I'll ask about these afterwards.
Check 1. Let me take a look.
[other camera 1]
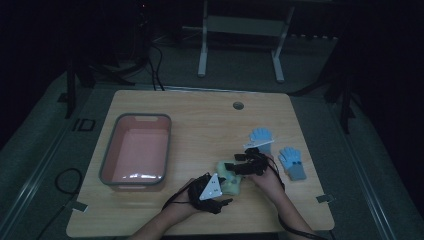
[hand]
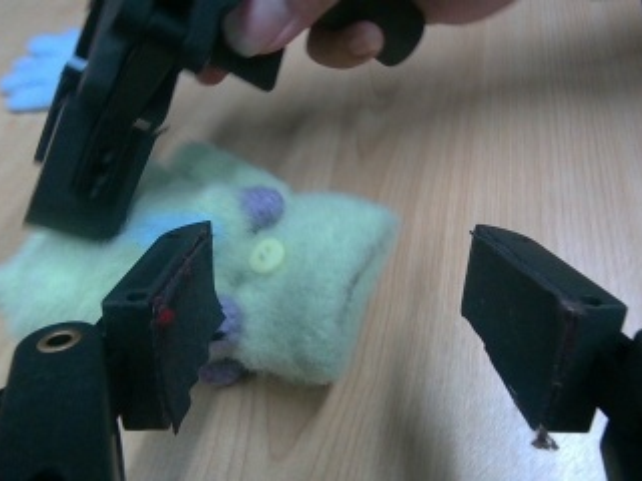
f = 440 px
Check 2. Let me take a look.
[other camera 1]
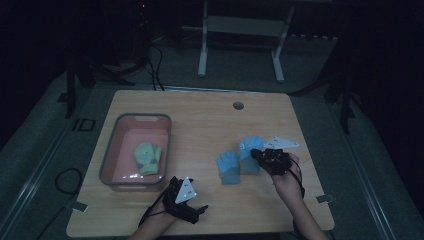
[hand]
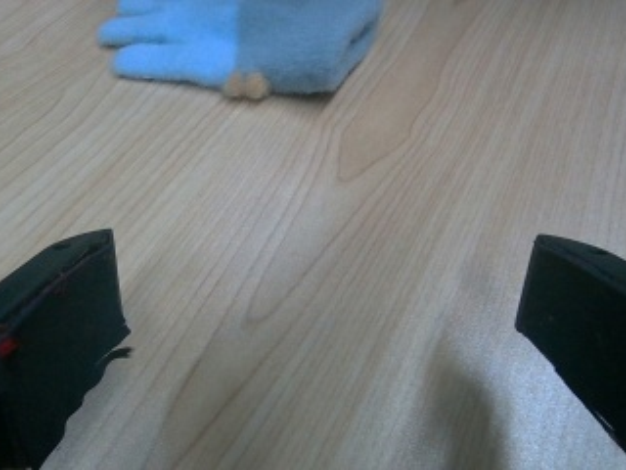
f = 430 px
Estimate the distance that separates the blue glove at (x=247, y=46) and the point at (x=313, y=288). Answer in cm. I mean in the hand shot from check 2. 11
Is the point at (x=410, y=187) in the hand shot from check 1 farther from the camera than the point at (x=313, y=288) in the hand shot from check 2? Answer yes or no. yes
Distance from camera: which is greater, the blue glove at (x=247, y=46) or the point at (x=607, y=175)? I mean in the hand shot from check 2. blue glove at (x=247, y=46)
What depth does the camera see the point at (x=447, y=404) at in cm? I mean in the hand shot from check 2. 11
